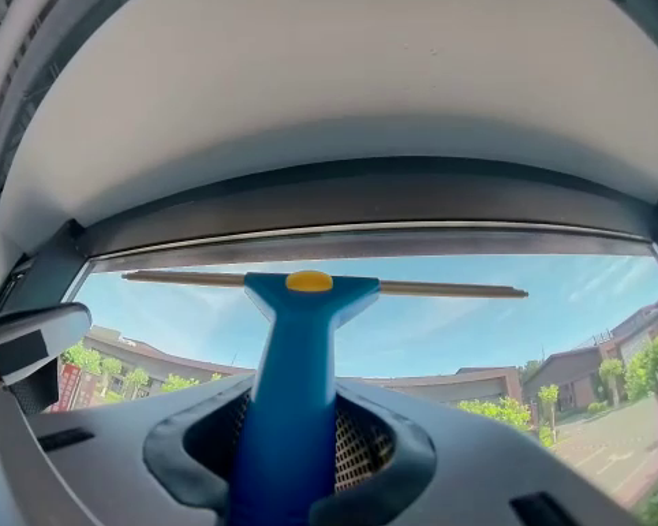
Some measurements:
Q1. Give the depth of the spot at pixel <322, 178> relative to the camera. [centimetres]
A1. around 28.3 centimetres

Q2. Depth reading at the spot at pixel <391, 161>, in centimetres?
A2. around 27.4 centimetres

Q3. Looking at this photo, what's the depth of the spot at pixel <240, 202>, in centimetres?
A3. around 29.5 centimetres

